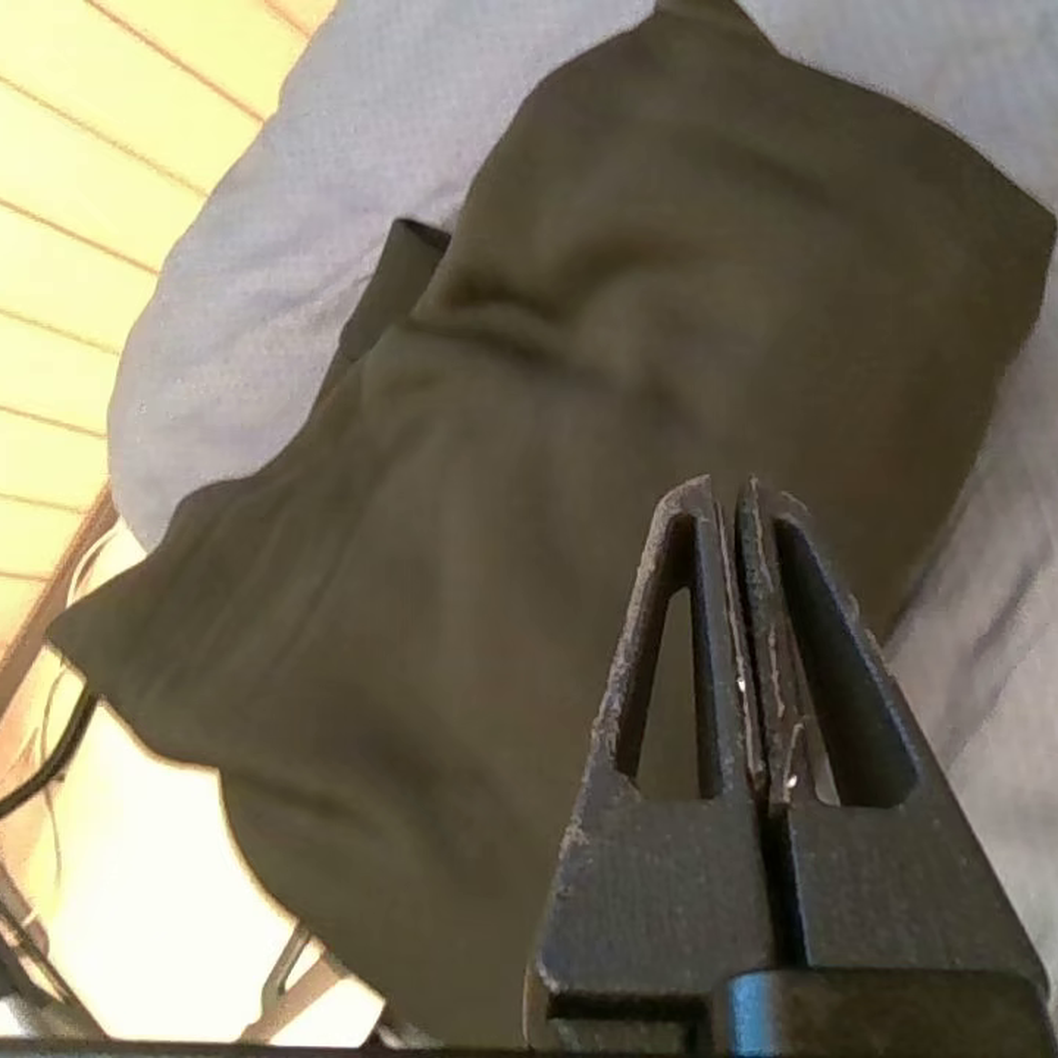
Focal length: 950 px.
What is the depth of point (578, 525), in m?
0.275
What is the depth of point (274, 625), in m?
0.327
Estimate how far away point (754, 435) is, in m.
0.259
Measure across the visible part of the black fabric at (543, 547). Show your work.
Real span ≈ 31.1 cm
Edges: (253, 869), (928, 120)
Span in the image = √((928 − 253)² + (869 − 120)²) = 1008 px
